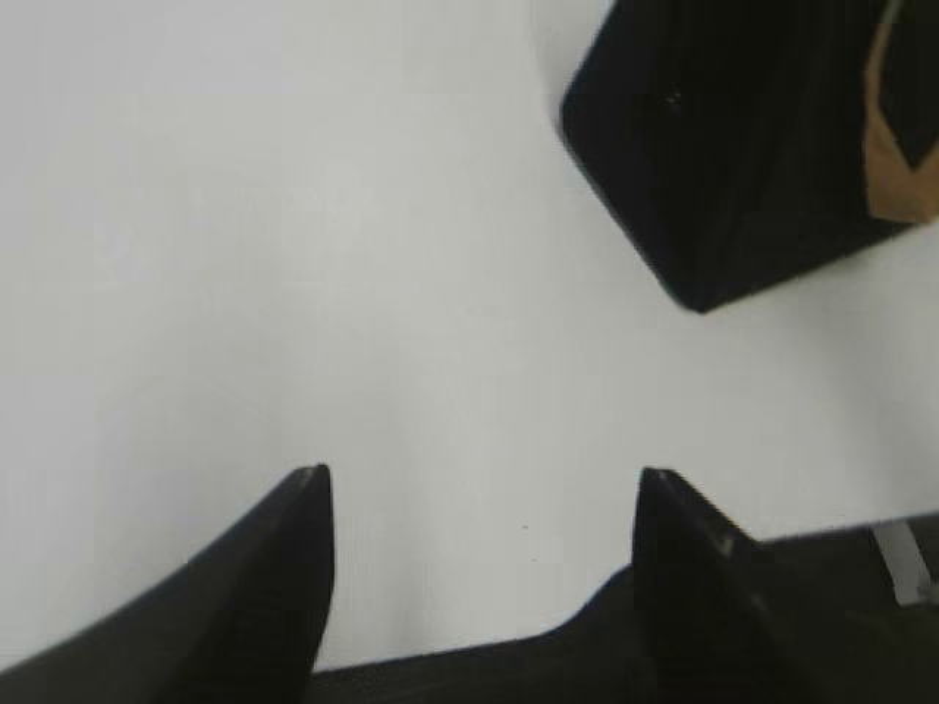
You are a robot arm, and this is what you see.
The bag near (734, 163) is the target. How far do I shift sideways and vertically to align? [mm] A rough figure will do.
111 mm right, 26 mm up
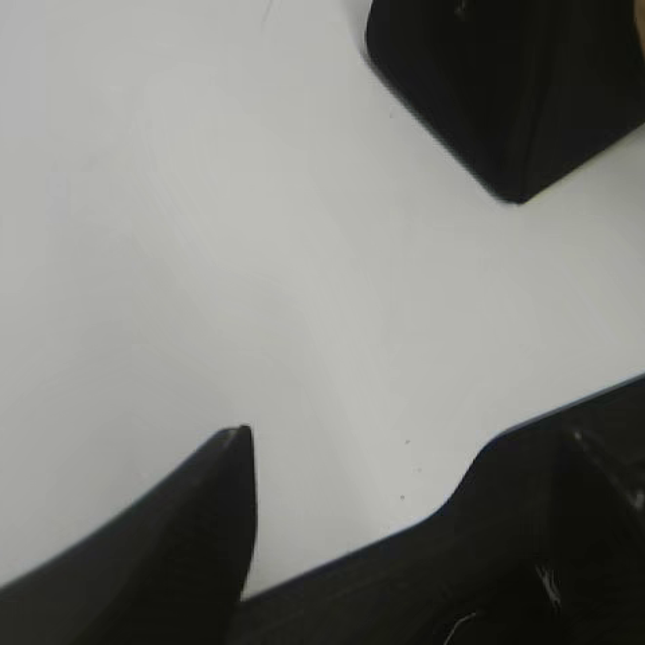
The bag near (524, 93) is the target. How far do I shift sideways and vertically to align? [mm] A rough figure will do.
61 mm right, 51 mm up
